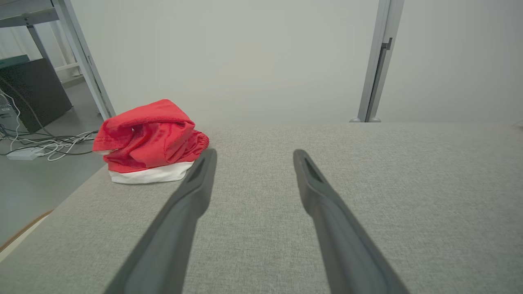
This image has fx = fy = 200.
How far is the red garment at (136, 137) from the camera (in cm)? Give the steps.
True size ≈ 14.7 cm
Edge pixels: (93, 145), (193, 127)
Size in the image = sqrt((193 - 93)^2 + (145 - 127)^2) = 102 px
Distance from the camera = focal length * true size / size in the image = 200 * 14.7 / 102 = 28.8 cm
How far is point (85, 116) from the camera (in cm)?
153.9
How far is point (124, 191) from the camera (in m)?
0.296
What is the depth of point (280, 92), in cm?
70.4
